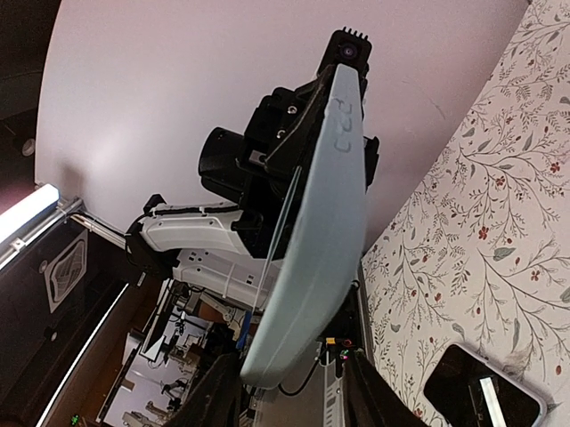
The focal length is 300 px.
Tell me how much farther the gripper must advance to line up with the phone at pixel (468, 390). The phone at pixel (468, 390) is 6.7 centimeters ahead.
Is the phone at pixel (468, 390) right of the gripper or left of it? Should be right.
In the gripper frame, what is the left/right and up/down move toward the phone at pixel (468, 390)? It's 17.8 centimeters right and 16.9 centimeters down.
